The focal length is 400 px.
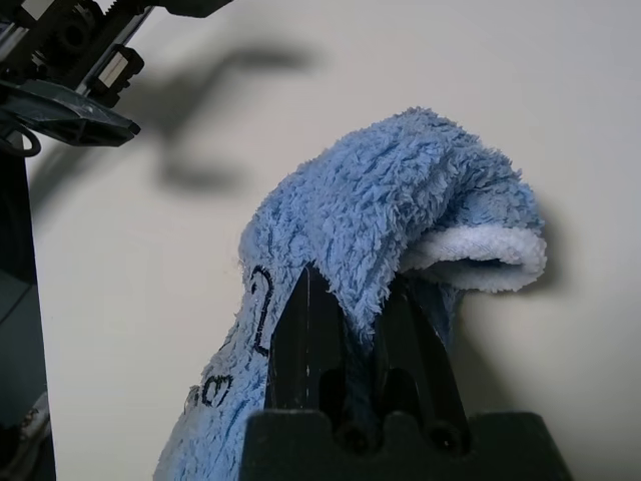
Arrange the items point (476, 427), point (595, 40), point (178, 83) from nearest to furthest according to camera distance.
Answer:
point (476, 427), point (595, 40), point (178, 83)

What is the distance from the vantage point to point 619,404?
99 millimetres

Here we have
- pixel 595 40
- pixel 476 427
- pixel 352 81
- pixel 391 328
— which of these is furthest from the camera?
pixel 352 81

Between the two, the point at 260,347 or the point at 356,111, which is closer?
the point at 260,347

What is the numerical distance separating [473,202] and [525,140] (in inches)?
1.98

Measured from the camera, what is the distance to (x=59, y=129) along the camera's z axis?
0.179m

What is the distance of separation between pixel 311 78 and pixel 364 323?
166 millimetres

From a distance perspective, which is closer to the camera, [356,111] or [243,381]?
[243,381]

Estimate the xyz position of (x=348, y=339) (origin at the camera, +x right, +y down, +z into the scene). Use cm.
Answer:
(0.7, 2.2, 9.0)

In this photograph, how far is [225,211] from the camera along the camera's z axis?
20.0 cm

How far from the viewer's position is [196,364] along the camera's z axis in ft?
0.541

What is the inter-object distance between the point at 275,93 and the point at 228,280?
0.114 meters

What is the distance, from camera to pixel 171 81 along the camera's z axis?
29.2 cm

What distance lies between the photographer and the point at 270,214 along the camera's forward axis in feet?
0.398

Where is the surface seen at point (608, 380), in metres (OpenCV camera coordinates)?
(0.077, 0.037, 0.102)

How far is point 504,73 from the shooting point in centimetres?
15.5

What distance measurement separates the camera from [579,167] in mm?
124

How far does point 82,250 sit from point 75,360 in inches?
3.01

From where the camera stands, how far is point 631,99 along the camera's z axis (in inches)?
4.93

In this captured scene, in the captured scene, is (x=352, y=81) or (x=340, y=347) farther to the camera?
(x=352, y=81)

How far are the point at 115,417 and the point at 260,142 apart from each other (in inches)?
5.86

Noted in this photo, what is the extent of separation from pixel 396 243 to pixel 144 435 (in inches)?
5.41

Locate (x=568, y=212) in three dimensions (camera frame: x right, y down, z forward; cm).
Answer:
(7.9, -0.9, 12.1)
